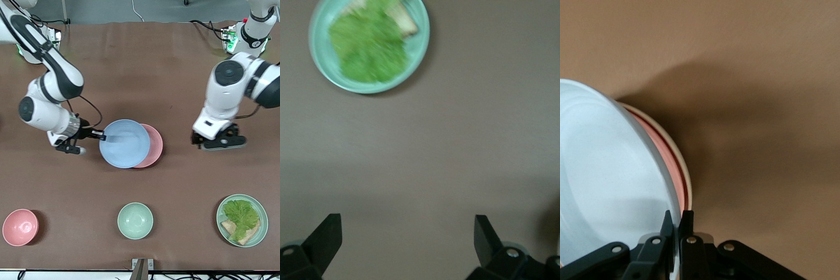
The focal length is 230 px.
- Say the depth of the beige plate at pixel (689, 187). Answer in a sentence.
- In this image, the depth of the beige plate at pixel (689, 187) is roughly 0.221 m.
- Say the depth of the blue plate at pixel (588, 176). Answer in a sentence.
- In this image, the depth of the blue plate at pixel (588, 176) is roughly 0.209 m.
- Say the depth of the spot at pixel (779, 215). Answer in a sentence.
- In this image, the depth of the spot at pixel (779, 215) is roughly 0.227 m.
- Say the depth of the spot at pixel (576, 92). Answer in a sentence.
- In this image, the depth of the spot at pixel (576, 92) is roughly 0.170 m.
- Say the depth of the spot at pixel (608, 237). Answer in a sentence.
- In this image, the depth of the spot at pixel (608, 237) is roughly 0.217 m.
